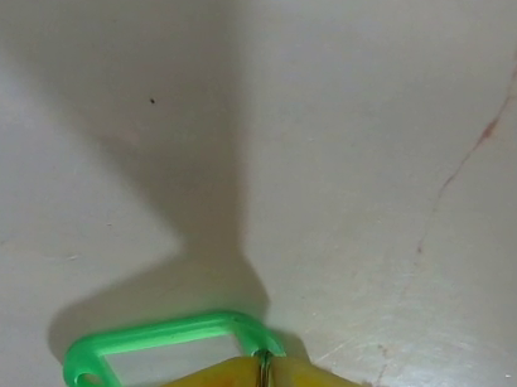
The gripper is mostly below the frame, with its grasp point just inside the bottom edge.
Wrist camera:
Where does the bright green plastic tag seen at <162, 333> sit laterally compared with the fingertips? -> Close to 21 mm left.
What forward advance puts the fingertips level with the bright green plastic tag seen at <162, 333>? -> Approximately 7 mm.
wrist camera vertical offset from the gripper's centerline to the bright green plastic tag seen at <162, 333> -> Jog 5 mm up.
